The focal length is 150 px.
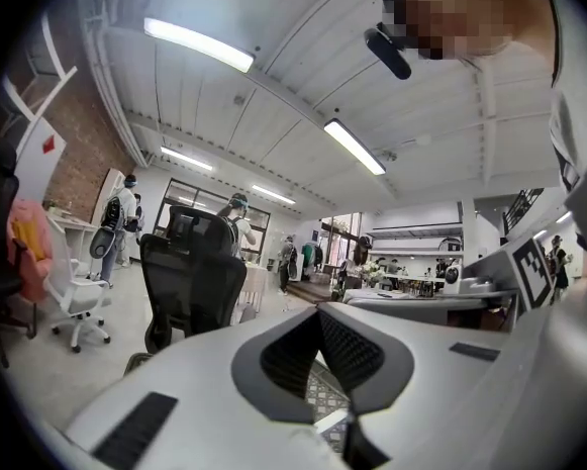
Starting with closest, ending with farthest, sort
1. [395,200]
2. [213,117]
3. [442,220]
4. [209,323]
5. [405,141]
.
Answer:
[209,323] < [405,141] < [213,117] < [395,200] < [442,220]

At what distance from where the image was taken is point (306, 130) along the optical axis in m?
1.982

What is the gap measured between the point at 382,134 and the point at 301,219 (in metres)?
3.659

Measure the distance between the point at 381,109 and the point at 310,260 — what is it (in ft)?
13.365

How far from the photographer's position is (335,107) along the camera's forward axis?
147.2 cm

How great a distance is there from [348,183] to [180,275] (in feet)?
10.769

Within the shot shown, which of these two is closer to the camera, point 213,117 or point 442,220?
point 213,117

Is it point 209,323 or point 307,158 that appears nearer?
point 209,323

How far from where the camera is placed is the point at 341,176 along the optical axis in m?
2.890

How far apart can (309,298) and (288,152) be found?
10.043ft

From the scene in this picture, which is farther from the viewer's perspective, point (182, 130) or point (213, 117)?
point (182, 130)

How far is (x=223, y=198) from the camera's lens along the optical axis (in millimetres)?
4445

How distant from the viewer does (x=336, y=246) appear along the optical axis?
4.688 m

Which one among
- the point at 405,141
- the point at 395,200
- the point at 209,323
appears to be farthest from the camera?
the point at 395,200

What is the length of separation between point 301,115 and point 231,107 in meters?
1.110

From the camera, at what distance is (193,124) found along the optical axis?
2126 millimetres

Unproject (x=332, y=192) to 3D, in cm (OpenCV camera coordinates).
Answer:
(98.7, -108.1, 369.0)

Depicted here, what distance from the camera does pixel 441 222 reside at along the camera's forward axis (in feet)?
11.955

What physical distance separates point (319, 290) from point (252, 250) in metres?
2.340

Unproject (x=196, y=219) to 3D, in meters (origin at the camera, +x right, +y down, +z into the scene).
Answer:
(-0.374, -0.057, 0.544)

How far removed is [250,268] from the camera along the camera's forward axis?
2.328 meters

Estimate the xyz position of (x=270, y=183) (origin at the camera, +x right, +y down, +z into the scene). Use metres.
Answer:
(-0.584, -1.268, 3.657)

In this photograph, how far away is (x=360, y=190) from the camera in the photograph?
10.526ft
